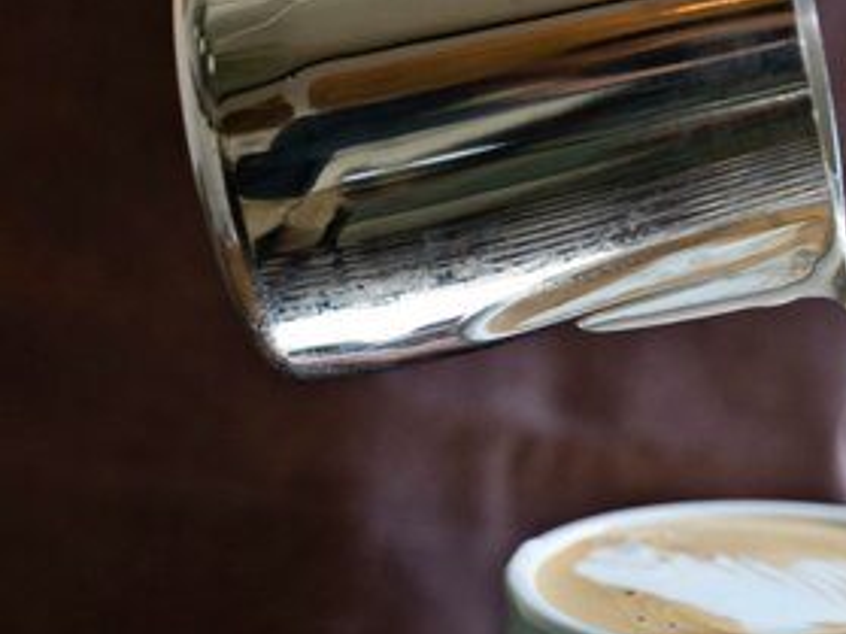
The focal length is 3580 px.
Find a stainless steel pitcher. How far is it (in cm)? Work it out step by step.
Pixel: (510, 95)
Edge pixels: (189, 119), (820, 71)
Size in pixels = √((820 − 189)² + (119 − 71)²) = 633 px
Actual size ≈ 10.2 cm
Distance from the camera = focal length × actual size ÷ size in pixels = 3580 × 10.2 ÷ 633 = 57.7 cm
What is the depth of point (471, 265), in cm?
58.4
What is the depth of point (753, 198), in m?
0.578
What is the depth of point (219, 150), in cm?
57.4
